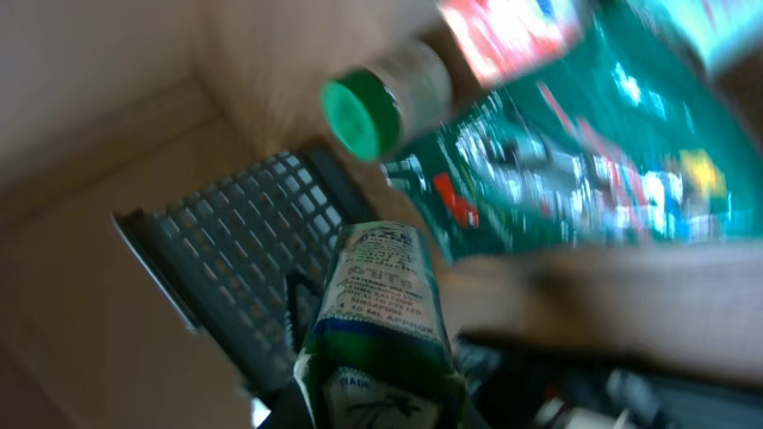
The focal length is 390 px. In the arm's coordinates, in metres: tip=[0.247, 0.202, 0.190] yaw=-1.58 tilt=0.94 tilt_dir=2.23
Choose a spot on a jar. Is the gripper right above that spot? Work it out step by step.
Jar: at (388, 100)
Going straight down, the gripper lands at: (679, 72)
Offset right in the image ≈ -0.139 m
Offset up in the image ≈ -0.077 m
Image right, in the arm's axes = (cos(yaw), sin(yaw)) = (cos(-1.58), sin(-1.58)) = (-0.009, -1.000)
Image up, in the arm's axes = (-sin(yaw), cos(yaw)) = (1.000, -0.009)
Move = offset right * image right + offset up * image up = -0.139 * (-0.009, -1.000) + (-0.077) * (1.000, -0.009) = (-0.076, 0.140) m
Goal = tip + move = (0.247, 0.202) + (-0.076, 0.140) = (0.171, 0.342) m
Distance to move = sqrt((-0.076)^2 + 0.140^2) = 0.159 m
Lined up (within 0.02 m)? 0.159 >= 0.02, so no
